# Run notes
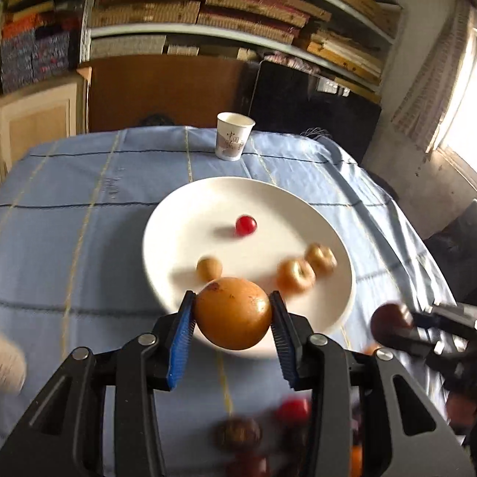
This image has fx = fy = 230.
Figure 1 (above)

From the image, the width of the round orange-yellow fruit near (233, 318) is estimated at 38 millimeters.
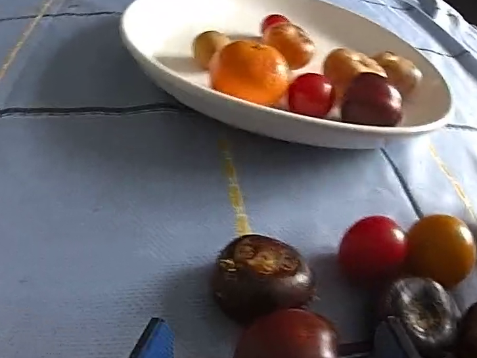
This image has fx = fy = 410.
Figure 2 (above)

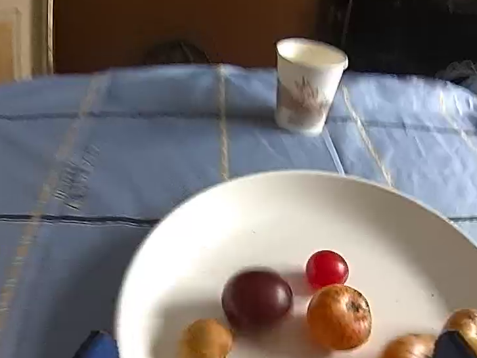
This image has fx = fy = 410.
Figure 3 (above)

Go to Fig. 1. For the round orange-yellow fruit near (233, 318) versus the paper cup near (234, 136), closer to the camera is the round orange-yellow fruit.
